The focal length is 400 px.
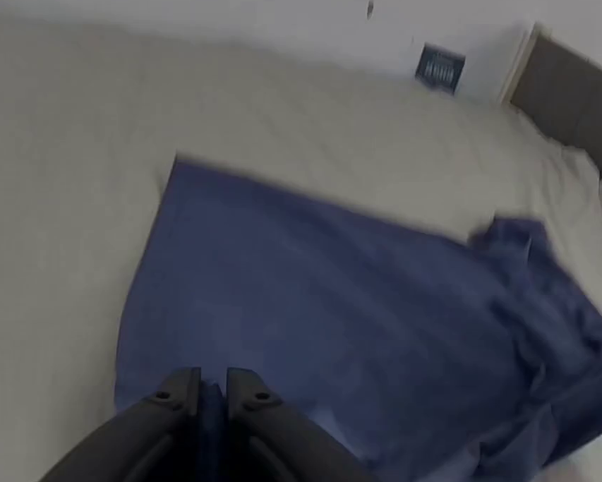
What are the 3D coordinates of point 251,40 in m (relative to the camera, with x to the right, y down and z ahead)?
(-0.126, -0.578, 1.054)

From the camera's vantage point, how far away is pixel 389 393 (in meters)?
0.329

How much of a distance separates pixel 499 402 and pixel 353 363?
156 millimetres

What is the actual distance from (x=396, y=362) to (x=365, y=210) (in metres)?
0.220

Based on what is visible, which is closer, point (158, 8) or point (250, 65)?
point (250, 65)

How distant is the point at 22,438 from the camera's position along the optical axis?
8.04 inches

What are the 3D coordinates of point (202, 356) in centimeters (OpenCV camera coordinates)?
(-7.5, 9.2, 30.0)

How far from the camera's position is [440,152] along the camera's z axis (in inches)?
29.12

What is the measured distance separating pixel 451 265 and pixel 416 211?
0.108 m

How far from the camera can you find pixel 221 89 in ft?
2.239

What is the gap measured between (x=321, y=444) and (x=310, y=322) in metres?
0.284

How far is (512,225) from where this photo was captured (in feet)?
1.789

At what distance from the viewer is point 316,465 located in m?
0.071

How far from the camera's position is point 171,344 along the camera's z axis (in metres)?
0.298

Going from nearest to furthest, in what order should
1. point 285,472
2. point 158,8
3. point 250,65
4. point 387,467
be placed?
point 285,472 < point 387,467 < point 250,65 < point 158,8

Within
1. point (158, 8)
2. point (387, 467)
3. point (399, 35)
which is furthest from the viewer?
point (399, 35)

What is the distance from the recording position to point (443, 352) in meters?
0.374

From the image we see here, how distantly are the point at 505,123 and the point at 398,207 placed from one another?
0.748 metres

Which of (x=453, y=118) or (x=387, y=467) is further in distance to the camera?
(x=453, y=118)

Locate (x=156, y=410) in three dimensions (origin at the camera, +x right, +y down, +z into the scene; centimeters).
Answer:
(-3.2, 4.1, 8.5)

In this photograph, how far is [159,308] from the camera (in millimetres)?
319

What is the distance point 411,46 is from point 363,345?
1111mm

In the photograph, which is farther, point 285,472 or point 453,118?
point 453,118
